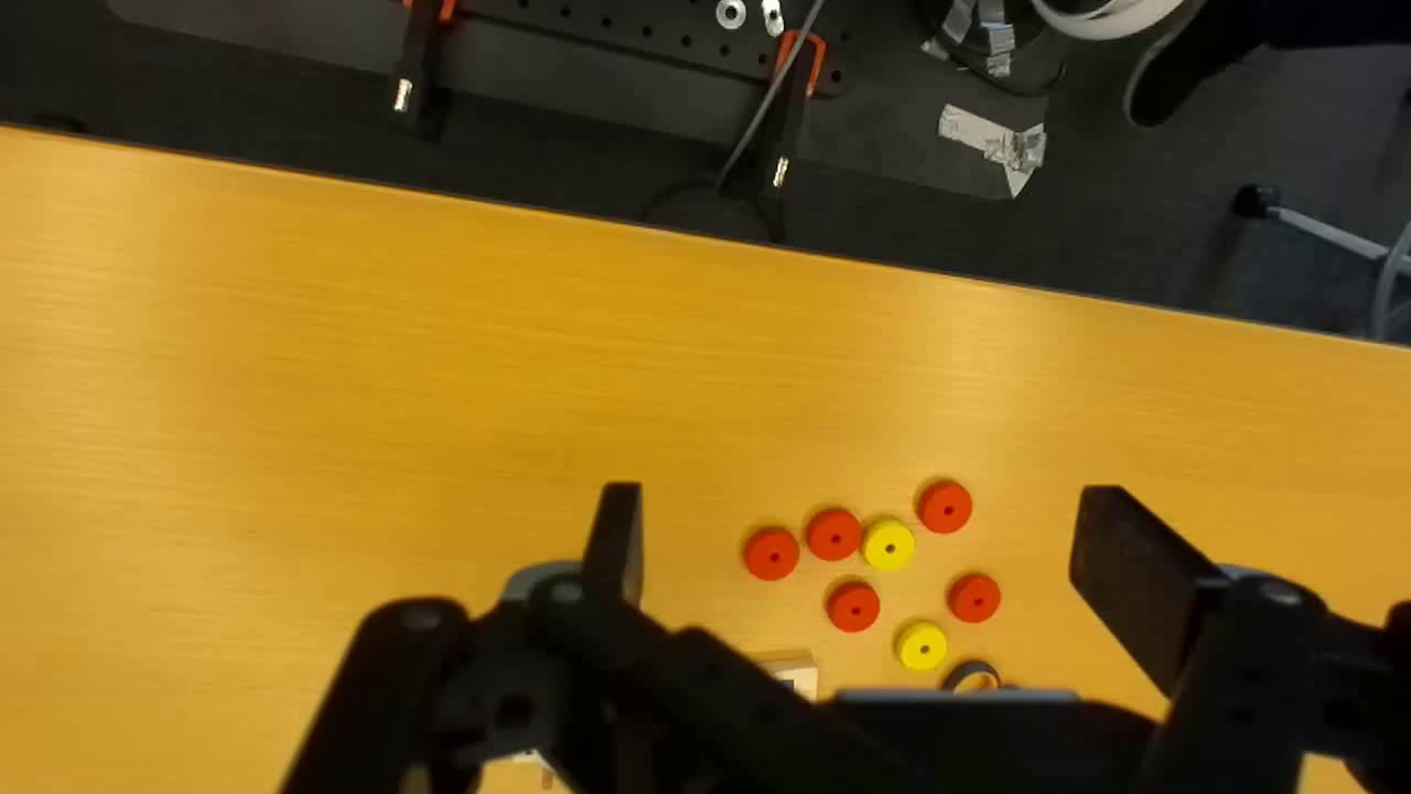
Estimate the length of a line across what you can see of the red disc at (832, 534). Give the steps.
True size ≈ 3.7 cm
Edge pixels: (809, 546), (858, 522)
Size in the image = √((858 - 809)² + (546 - 522)²) = 55 px
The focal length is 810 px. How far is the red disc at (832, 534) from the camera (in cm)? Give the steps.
Depth = focal length × true size / size in the image = 810 × 3.7 / 55 = 54.5 cm
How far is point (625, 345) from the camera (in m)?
0.485
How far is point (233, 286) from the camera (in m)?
0.439
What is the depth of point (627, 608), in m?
0.112
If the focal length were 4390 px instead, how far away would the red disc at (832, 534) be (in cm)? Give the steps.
Depth = focal length × true size / size in the image = 4390 × 3.7 / 55 = 295.3 cm
